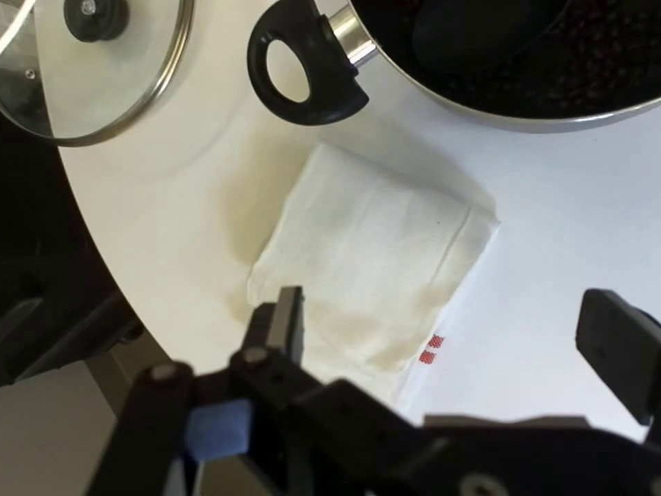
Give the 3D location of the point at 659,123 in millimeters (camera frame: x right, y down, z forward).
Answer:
(216, -82, 325)

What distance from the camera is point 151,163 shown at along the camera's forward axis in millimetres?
480

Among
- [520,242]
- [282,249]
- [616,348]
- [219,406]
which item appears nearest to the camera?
[219,406]

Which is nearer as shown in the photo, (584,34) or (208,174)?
(584,34)

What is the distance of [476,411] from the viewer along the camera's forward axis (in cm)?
37.9

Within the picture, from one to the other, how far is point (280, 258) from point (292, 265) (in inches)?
0.61

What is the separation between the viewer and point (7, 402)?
51.89 inches

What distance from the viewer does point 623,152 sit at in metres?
0.334

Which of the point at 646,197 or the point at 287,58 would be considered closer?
the point at 646,197

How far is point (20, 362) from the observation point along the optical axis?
3.525 ft

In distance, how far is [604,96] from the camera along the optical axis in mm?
306

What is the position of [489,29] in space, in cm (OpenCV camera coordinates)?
(10.7, -14.7, 33.9)

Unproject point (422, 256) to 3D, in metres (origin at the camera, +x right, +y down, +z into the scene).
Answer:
(0.065, 0.006, 0.353)

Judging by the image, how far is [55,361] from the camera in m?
1.184

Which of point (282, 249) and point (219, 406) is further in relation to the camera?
point (282, 249)

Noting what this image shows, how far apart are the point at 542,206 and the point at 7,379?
1.201 metres

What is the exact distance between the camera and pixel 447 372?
382 mm

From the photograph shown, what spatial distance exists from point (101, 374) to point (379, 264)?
4.800 feet

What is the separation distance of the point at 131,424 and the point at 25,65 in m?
0.558

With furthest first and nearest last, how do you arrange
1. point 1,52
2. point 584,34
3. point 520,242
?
point 1,52 → point 520,242 → point 584,34

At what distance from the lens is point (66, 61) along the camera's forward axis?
512mm

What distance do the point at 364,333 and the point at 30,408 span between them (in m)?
1.328

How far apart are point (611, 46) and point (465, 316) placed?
0.663 ft
